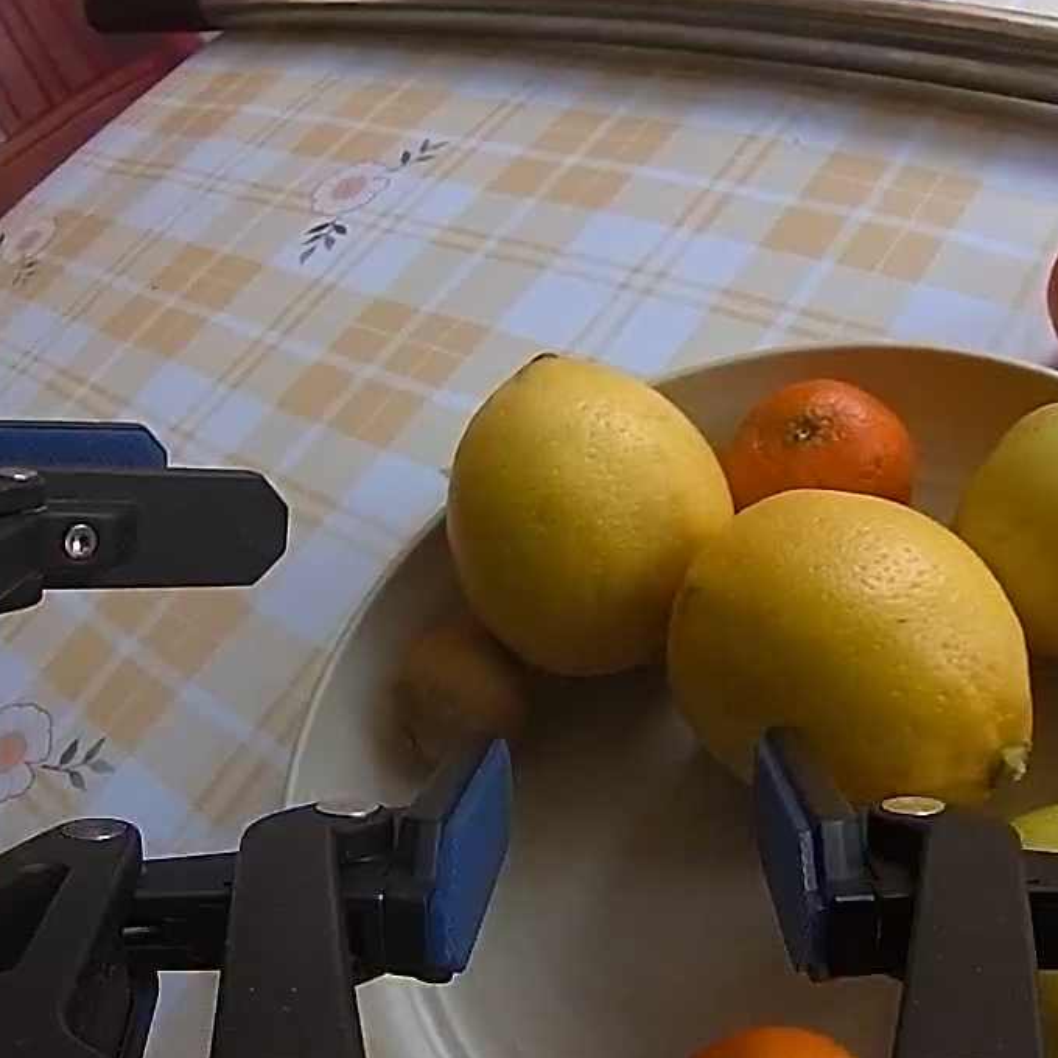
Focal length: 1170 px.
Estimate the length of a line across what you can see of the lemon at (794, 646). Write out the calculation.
Real span ~ 5.9 cm
Opposite edges: (668, 646), (1024, 646)
Span in the image = 1024 - 668 = 356 px
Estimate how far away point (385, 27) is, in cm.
46.9
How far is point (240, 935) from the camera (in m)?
0.07
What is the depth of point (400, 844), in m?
0.10
